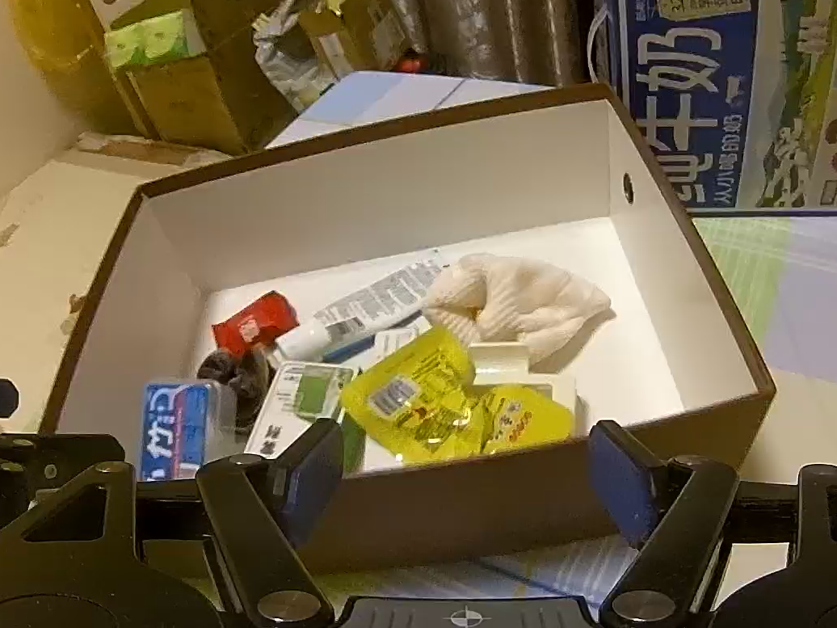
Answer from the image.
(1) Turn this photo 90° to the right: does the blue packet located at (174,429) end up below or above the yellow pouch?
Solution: above
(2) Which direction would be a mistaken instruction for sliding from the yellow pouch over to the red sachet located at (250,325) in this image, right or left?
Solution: right
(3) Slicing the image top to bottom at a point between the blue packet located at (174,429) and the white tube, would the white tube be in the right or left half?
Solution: right
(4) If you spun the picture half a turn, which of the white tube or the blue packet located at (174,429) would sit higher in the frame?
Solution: the blue packet
